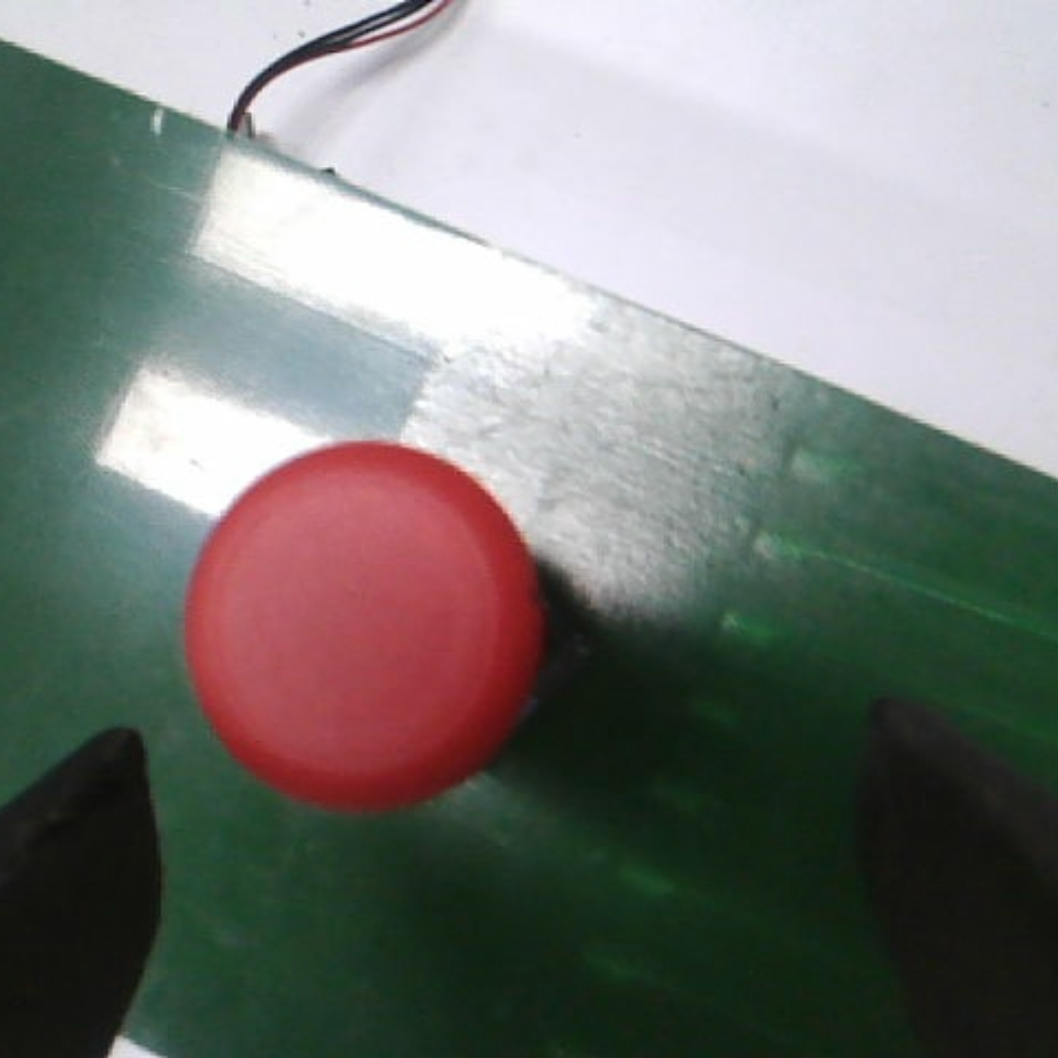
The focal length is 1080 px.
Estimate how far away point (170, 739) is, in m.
0.189
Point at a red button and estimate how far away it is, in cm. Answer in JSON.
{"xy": [362, 622], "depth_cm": 10.2}
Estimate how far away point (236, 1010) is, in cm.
18.3
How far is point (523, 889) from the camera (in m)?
0.180
